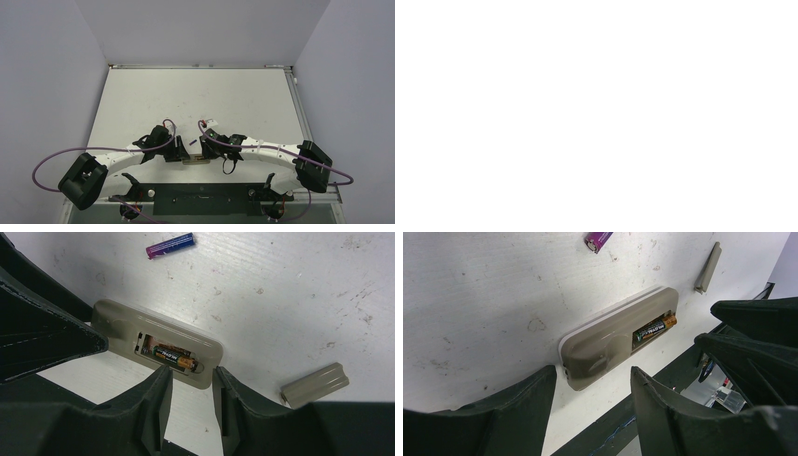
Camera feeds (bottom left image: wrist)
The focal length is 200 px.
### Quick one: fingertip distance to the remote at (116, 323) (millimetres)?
90

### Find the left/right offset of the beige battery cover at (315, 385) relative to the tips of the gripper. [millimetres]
112 to the right

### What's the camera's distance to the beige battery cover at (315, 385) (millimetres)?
182

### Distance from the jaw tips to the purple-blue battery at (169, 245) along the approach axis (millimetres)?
93

